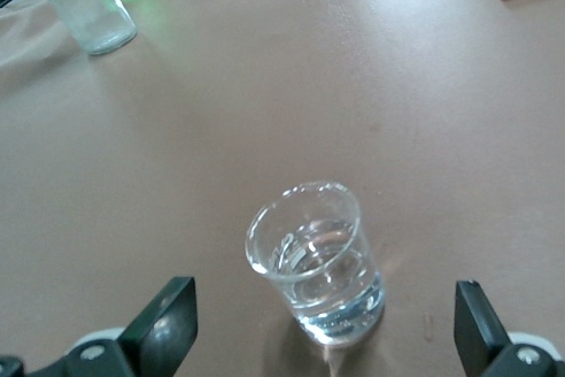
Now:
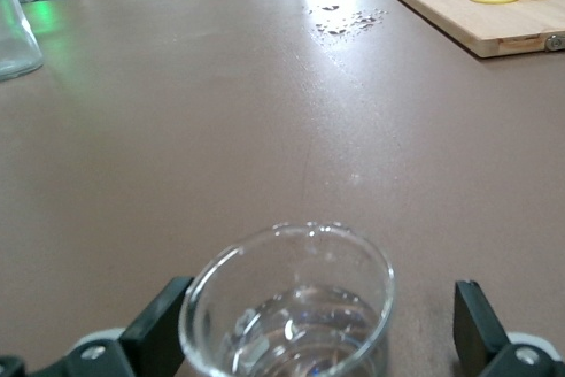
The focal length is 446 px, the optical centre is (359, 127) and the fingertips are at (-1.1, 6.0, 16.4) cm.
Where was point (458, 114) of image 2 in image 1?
[472, 60]
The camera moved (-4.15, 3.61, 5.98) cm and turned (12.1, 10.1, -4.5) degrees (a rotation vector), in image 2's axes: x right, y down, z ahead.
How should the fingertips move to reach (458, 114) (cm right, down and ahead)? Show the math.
In image 1: (472, 60)
Lens distortion: small
Without the rotation = (472, 60) rotated by (-12.1, -10.1, 4.5) degrees = (391, 161)
Shift in x = 391 - 458 = -67 px
Pixels from centre = 391 - 359 = 32 px
Depth = (focal length * move right - pixels from centre * move ahead) / shift = (446 * (-4.15) - 32 * 5.98) / (-67) = (-1850.9 - 191.36) / (-67) = -2042.26 / (-67) = 30.5 cm
Right of the camera = (x - centre x) * depth / focal length = (458 - 359) * 30.5 / 446 = 6.8 cm
Down from the camera = (y - centre y) * depth / focal length = (114 - 127) * 30.5 / 446 = -0.9 cm
From the fingertips = (right, down, depth) - fingertips = (6.8, -0.9, 30.5) - (-1.1, 6.0, 16.4) = (7.9, -6.9, 14.1) cm
Between the fingers? no
